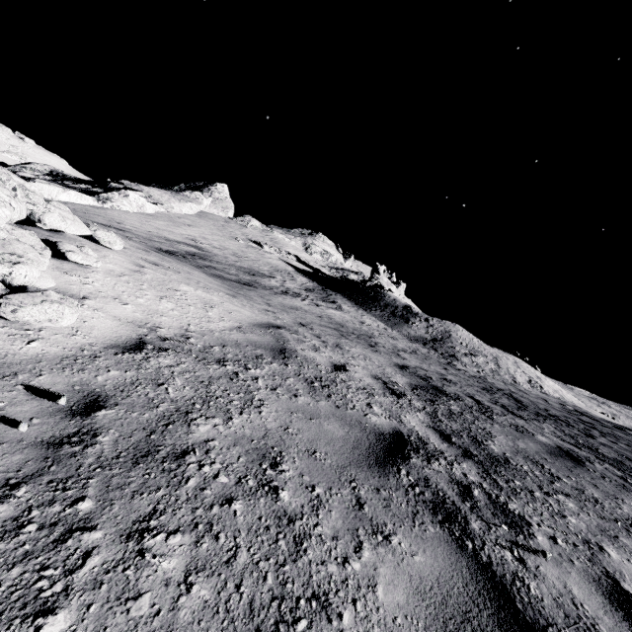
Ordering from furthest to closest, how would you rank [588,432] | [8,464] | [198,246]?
1. [198,246]
2. [588,432]
3. [8,464]

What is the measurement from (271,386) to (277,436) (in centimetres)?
104

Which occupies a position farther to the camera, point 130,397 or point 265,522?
point 130,397

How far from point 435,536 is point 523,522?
1193 mm

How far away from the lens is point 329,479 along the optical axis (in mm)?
2461

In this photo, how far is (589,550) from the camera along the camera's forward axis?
2707mm

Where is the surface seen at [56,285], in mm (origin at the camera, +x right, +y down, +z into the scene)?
(-3139, -365, 3826)

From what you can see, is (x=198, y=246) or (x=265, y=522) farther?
(x=198, y=246)

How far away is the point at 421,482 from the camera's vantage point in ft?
9.36

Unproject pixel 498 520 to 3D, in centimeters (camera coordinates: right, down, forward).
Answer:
(157, 177, 272)

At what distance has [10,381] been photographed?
2332mm

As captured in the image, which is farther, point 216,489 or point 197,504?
point 216,489

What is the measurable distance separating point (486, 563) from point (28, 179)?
30.4 m

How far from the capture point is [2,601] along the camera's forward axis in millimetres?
1158

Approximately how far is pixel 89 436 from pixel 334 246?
63.1 metres

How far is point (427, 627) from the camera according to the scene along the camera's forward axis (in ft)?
5.21

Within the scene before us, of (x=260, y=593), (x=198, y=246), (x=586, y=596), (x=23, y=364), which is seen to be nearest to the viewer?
(x=260, y=593)

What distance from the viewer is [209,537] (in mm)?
1668

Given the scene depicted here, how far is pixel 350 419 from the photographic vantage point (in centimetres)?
364

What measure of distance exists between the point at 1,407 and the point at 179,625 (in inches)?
71.7

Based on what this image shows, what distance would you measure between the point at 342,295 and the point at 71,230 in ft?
87.2

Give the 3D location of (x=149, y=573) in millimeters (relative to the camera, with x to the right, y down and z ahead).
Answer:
(-743, 1148, 1410)

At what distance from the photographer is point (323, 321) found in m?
13.8
